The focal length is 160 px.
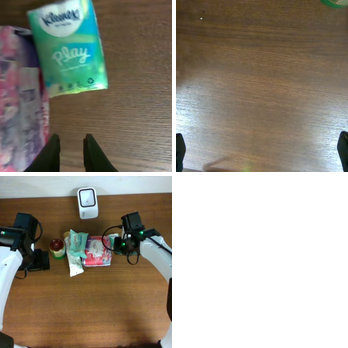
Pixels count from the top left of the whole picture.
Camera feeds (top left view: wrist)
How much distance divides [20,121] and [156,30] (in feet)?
0.447

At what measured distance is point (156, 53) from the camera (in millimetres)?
145

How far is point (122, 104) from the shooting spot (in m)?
0.153

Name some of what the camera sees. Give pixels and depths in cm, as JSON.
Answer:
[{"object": "green Kleenex pack", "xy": [69, 47], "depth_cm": 12.2}]

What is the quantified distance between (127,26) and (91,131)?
10.7cm

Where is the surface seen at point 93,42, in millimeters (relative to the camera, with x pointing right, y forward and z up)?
(5, 122, 34)

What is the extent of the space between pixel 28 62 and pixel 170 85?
0.125 meters

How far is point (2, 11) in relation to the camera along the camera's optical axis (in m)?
0.155

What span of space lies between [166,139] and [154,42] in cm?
9.0

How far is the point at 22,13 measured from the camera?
15.3 centimetres

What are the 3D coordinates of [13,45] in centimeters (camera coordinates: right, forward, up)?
(-5.0, 10.2, 2.8)

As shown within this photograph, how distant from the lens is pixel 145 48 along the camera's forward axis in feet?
0.477

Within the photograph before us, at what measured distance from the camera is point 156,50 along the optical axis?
0.145 meters

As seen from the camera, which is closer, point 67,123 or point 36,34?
point 36,34

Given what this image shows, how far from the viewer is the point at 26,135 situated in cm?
10.9

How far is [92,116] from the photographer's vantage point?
6.21 inches

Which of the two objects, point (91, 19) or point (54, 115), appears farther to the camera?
point (54, 115)
